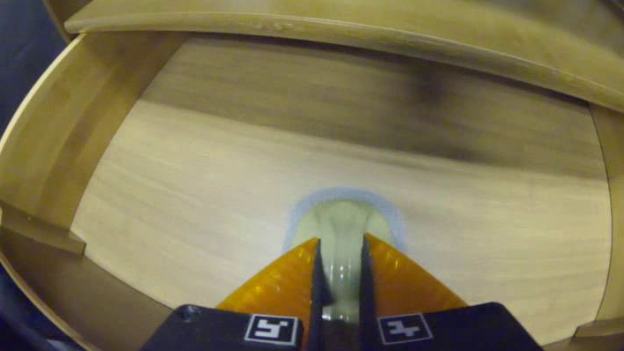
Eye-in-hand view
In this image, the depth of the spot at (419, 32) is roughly 3.7 in.
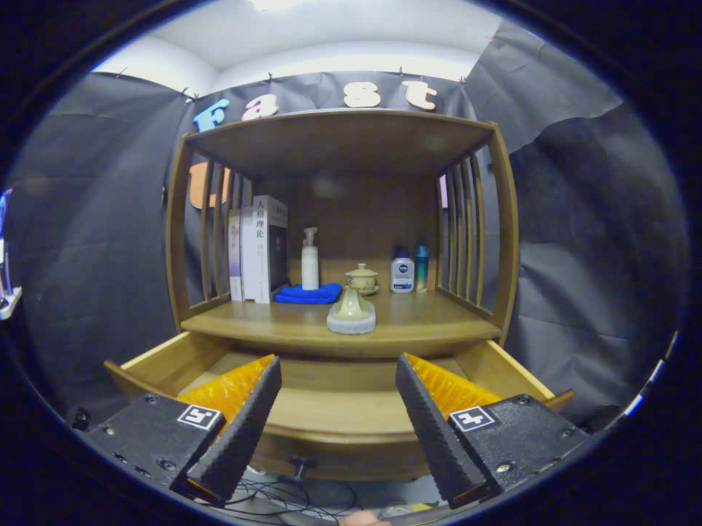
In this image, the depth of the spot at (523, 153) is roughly 28.0 in.
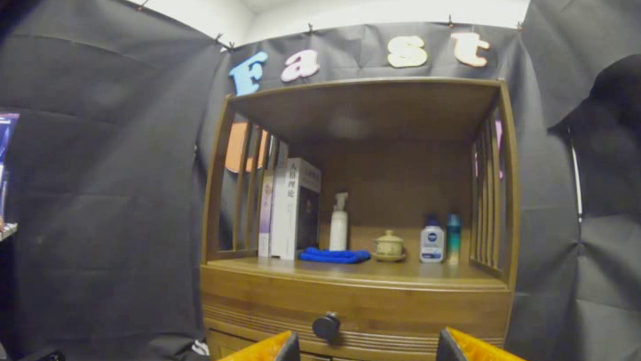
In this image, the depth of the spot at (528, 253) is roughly 31.0 in.
